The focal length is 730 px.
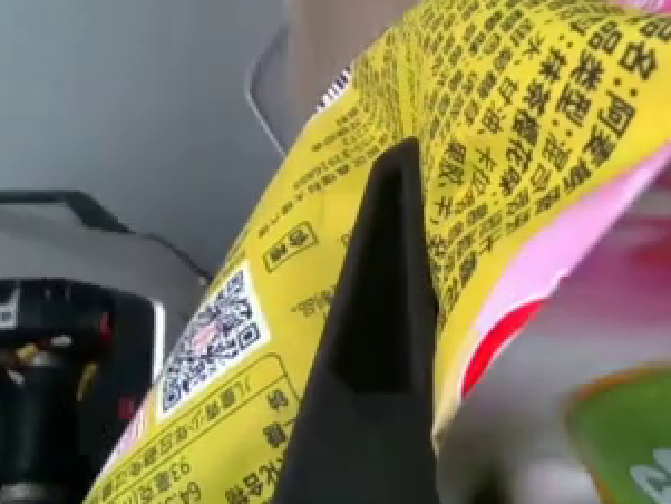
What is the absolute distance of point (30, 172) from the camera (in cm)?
120.0

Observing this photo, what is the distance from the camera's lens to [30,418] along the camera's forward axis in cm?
88.5

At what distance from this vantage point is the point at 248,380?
0.104 metres

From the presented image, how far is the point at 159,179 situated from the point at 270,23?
37.1 centimetres

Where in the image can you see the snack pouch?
[562,103]

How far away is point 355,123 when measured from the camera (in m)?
0.127

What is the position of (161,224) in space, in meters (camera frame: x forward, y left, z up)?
(1.189, 0.279, 0.046)

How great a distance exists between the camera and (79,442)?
0.902 m

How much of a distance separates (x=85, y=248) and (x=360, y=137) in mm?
900

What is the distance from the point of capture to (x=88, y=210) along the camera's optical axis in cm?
102.3

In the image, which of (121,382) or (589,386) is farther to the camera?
(121,382)

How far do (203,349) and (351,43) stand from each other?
36.3 centimetres

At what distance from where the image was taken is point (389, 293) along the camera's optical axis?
0.291ft

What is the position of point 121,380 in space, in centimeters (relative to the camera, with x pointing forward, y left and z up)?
(89.9, 25.6, -15.3)

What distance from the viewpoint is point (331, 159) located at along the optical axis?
0.125m

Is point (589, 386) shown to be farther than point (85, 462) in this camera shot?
No

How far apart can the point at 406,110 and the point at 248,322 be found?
42mm

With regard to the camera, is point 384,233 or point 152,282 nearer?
point 384,233
